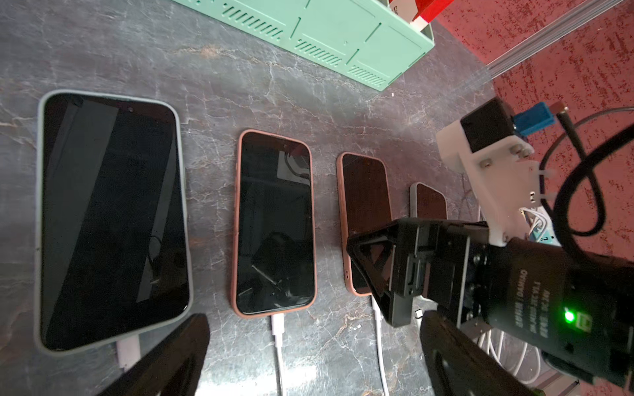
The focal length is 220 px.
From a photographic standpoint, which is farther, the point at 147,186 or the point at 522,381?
the point at 522,381

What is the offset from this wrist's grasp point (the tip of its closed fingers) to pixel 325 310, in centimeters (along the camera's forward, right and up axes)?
(11.8, 1.0, -5.2)

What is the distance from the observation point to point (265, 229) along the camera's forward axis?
0.193 m

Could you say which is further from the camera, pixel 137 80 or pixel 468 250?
pixel 137 80

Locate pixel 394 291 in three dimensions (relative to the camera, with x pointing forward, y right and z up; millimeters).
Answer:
(142, 51, -57)

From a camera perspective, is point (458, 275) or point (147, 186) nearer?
point (458, 275)

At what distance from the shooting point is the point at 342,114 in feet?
0.954

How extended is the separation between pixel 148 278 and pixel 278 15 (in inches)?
9.74

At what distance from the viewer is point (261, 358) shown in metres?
0.175

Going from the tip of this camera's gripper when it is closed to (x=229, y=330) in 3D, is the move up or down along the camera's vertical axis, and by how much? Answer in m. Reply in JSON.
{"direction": "down", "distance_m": 0.045}

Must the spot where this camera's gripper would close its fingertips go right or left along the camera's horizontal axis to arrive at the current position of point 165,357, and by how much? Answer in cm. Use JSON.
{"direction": "left", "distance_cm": 4.7}

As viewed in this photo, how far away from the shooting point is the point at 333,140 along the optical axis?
0.892 ft

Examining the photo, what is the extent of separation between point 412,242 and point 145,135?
0.196 m

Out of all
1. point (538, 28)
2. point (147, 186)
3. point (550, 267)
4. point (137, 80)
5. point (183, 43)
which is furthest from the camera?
point (538, 28)

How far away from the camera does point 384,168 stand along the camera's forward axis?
292 millimetres

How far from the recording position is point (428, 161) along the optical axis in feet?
1.226

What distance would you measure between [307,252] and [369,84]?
0.253 meters

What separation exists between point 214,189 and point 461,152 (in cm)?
19.5

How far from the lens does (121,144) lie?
0.153 meters

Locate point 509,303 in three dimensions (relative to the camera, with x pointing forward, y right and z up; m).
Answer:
(0.127, 0.111, -0.057)

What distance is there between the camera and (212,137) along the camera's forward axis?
0.645 feet

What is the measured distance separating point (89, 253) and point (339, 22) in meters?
0.282

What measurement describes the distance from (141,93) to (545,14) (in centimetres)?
89.9

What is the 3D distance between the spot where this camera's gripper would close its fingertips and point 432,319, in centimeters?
4.7

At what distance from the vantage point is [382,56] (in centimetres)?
28.4

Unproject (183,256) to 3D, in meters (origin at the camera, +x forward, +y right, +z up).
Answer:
(0.157, -0.093, -0.040)

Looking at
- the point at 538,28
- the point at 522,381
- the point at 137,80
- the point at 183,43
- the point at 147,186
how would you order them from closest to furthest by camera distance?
1. the point at 147,186
2. the point at 137,80
3. the point at 183,43
4. the point at 522,381
5. the point at 538,28
